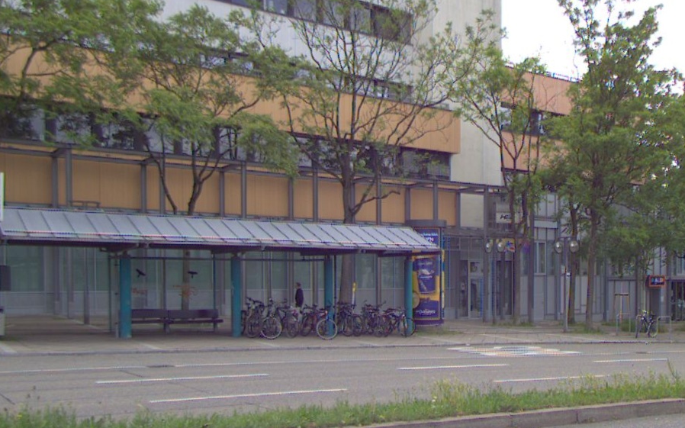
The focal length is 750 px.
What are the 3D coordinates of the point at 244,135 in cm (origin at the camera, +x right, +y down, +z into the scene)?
(-289, -223, 2343)

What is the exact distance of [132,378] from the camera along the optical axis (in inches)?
477

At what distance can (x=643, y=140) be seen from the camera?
34100 millimetres

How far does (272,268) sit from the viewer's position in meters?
34.8

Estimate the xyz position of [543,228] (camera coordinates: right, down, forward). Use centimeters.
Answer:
(1205, 78, 4409)

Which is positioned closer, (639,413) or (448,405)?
(448,405)

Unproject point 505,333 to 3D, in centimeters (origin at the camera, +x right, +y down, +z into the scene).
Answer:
(587, 410, 2636)

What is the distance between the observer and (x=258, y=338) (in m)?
21.5

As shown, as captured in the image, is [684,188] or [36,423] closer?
[36,423]

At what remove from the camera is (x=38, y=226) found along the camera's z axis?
63.6ft

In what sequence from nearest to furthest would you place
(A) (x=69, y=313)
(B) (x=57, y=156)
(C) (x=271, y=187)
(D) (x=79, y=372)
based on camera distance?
(D) (x=79, y=372) → (A) (x=69, y=313) → (B) (x=57, y=156) → (C) (x=271, y=187)

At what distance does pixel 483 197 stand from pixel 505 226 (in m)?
1.92

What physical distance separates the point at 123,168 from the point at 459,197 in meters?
18.4

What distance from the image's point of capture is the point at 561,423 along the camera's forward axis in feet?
25.0

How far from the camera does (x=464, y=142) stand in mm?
42288

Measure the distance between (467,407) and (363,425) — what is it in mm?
1418

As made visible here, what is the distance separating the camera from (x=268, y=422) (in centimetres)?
648

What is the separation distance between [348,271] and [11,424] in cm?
3108

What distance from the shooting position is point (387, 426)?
680 cm

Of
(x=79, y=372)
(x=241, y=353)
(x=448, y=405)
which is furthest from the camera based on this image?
(x=241, y=353)

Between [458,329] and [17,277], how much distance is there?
16669 mm

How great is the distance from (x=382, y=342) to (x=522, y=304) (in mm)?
22222

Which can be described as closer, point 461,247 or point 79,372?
point 79,372
